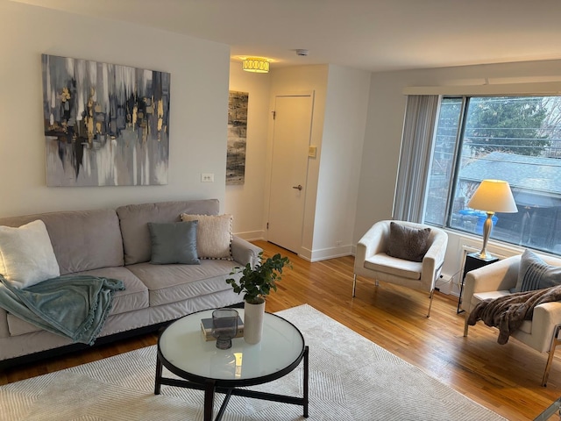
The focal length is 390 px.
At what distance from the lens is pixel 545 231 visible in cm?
375

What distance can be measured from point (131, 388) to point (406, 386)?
1813 mm

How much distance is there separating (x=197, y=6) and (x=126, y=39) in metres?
1.04

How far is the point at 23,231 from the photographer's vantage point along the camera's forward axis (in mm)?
2713

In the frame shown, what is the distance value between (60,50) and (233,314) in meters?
2.53

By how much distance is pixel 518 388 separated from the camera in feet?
9.11

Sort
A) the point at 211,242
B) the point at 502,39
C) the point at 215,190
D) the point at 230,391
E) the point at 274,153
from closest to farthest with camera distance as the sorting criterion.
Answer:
the point at 230,391
the point at 502,39
the point at 211,242
the point at 215,190
the point at 274,153

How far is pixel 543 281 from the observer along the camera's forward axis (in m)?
3.18

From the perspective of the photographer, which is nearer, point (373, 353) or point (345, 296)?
point (373, 353)

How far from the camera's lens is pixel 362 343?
3.21m

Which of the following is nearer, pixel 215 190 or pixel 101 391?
pixel 101 391

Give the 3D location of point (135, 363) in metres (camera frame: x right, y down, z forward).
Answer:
(-1.01, 1.06, 2.74)

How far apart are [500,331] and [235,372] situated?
7.13 feet

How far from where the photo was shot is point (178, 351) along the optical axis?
7.02 feet

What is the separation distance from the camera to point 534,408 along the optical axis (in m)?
2.58

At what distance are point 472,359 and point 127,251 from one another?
117 inches

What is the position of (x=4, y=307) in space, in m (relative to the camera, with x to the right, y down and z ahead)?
(-1.68, 0.59, 2.40)

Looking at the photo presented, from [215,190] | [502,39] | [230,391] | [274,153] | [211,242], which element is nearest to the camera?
[230,391]

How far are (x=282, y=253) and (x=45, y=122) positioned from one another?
10.7ft

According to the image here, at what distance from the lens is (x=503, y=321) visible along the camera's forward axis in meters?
2.98

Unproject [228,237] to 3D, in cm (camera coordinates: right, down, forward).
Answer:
(-48, 25, 364)

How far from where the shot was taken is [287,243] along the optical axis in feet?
18.4

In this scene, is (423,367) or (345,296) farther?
(345,296)
